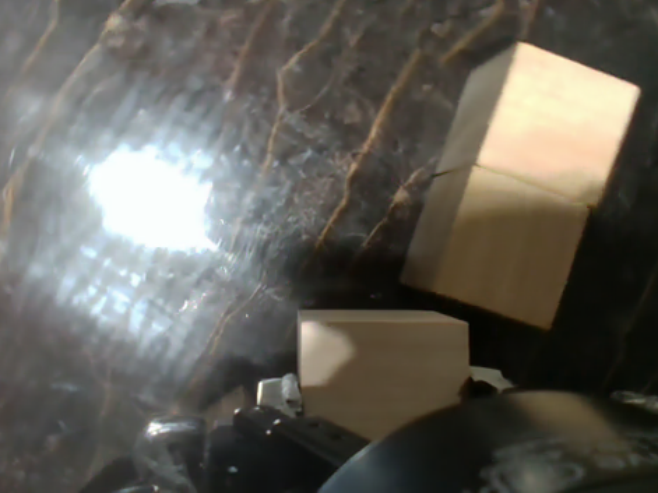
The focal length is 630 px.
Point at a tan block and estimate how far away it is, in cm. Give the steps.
Position in the image: (500, 228)
Endpoints: (421, 218), (569, 267)
Size in pixels = √((569 − 421)² + (267 − 218)²) = 156 px
True size ≈ 6.1 cm
Distance from the camera = focal length × true size ÷ size in pixels = 630 × 6.1 ÷ 156 = 24.6 cm
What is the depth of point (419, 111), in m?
0.28
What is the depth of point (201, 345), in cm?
28.0
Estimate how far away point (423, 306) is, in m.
0.29
